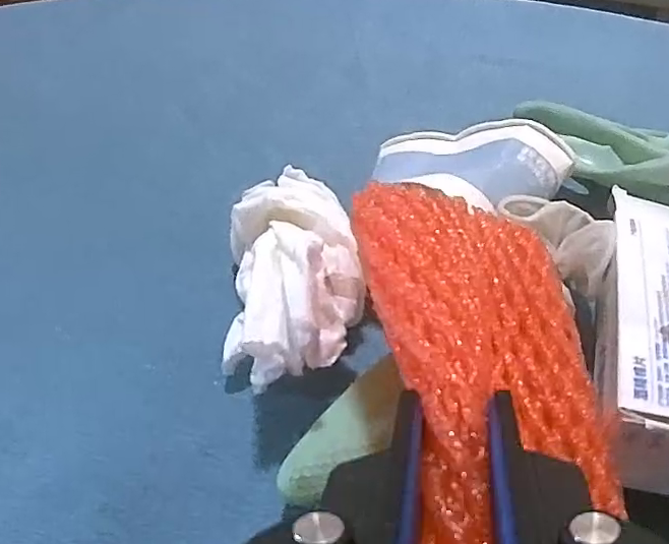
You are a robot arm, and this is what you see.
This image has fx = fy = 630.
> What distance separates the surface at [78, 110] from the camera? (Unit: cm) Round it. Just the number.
38
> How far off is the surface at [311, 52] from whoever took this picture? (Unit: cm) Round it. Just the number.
41
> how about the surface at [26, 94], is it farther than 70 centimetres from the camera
no
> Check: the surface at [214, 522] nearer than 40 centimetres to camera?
yes
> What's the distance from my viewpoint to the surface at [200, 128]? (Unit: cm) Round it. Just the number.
34
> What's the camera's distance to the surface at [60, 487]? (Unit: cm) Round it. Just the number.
18
